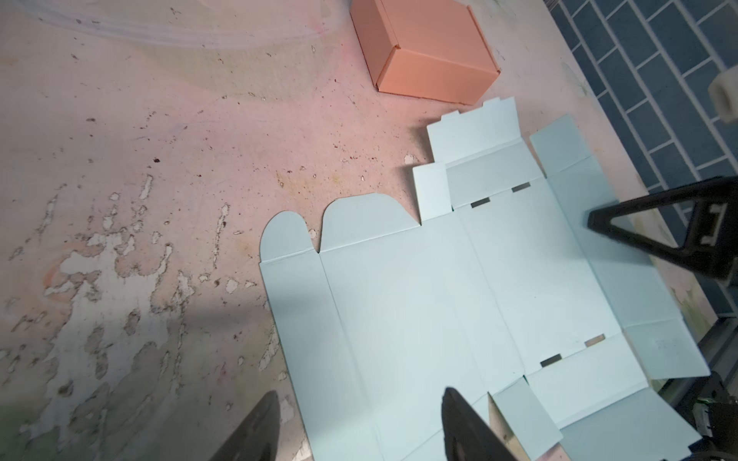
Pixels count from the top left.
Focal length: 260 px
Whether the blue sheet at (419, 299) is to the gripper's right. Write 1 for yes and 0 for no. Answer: 1
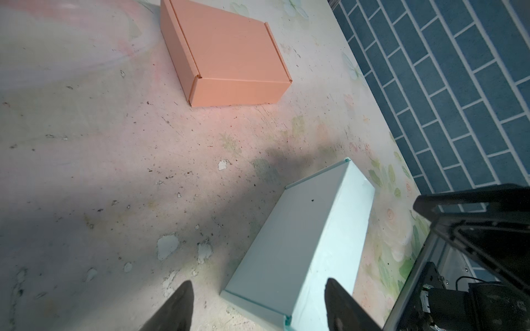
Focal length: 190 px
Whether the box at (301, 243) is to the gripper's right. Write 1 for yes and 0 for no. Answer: 1
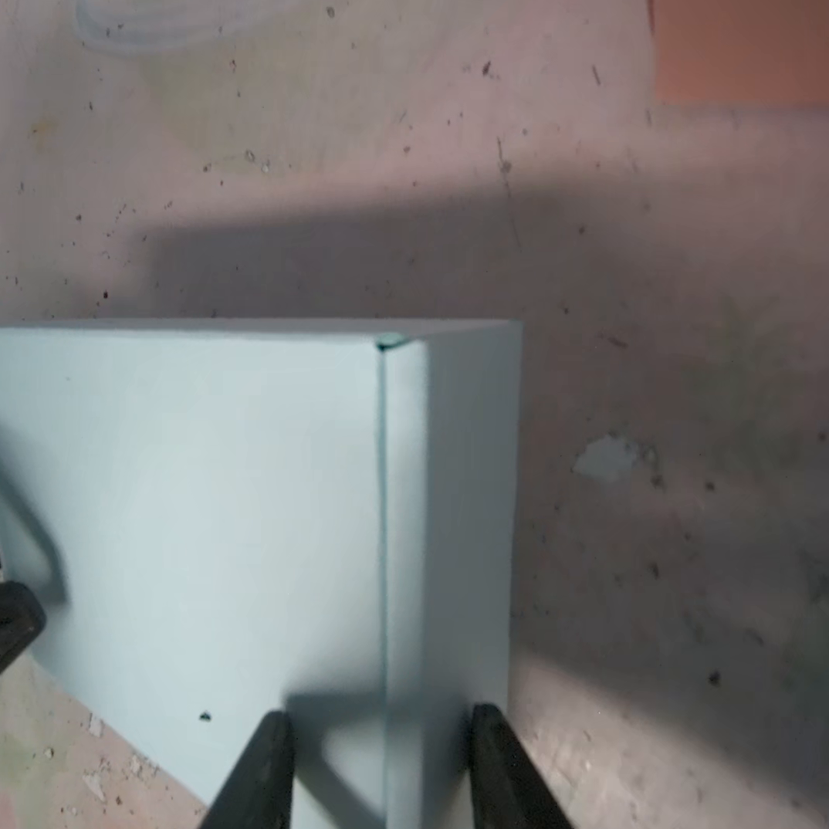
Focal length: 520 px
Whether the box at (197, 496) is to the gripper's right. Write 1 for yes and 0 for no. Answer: 0
